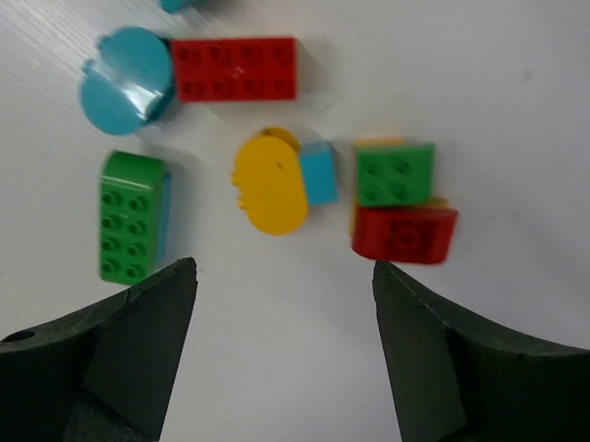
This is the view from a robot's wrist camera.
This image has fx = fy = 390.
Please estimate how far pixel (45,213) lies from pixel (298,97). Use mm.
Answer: approx. 202 millimetres
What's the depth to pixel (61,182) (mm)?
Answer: approx. 268 millimetres
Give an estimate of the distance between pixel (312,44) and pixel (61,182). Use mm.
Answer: approx. 196 millimetres
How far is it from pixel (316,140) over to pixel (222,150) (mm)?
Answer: approx. 62 millimetres
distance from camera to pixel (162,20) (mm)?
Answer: approx. 222 millimetres
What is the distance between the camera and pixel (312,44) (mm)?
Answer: approx. 224 millimetres
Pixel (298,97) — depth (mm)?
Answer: approx. 237 millimetres
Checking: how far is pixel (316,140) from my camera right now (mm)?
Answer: approx. 248 millimetres
